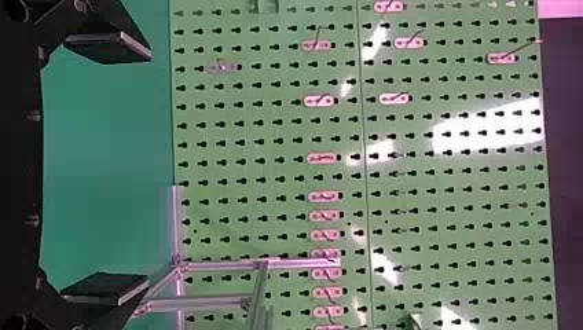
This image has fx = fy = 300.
Q1. In this picture, how far from the camera is the spot at (x=107, y=142) (cm)?
A1. 48.7

Q2. Could you check if the spot at (x=187, y=68) is closer to the camera than 60 centimetres?
A2. no

Q3. Depth of the spot at (x=138, y=271) from the viewer (cm)?
A3. 56.4

Q4. Would the spot at (x=465, y=245) be more than 40 centimetres from the camera in this shot?
A4. yes

Q5. Camera distance of the spot at (x=395, y=134) (cm)?
A5. 78.7

Q6. So how far away from us is the spot at (x=433, y=235) in this picture (cm)?
A6. 78.2

